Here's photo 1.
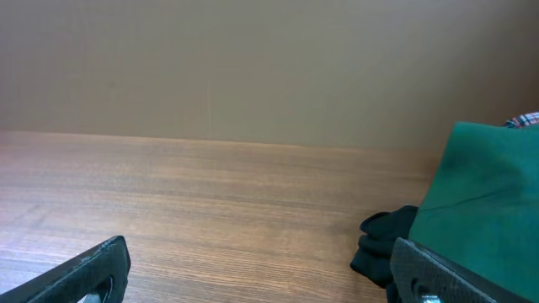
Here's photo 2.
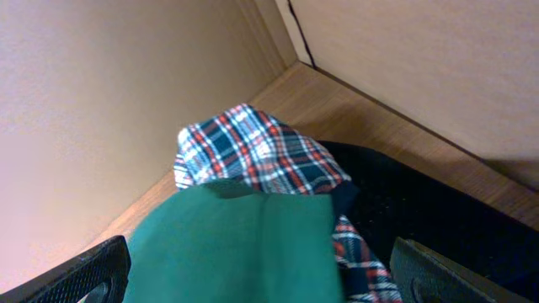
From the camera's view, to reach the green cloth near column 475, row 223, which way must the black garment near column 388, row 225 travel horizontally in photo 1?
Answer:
right
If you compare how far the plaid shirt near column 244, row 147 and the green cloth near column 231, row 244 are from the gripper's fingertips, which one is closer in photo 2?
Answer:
the green cloth
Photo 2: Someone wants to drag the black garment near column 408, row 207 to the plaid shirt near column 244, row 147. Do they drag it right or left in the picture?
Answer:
left
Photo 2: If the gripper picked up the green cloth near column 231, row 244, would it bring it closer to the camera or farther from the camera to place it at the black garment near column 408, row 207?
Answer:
farther
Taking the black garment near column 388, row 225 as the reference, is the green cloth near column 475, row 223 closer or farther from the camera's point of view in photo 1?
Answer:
closer
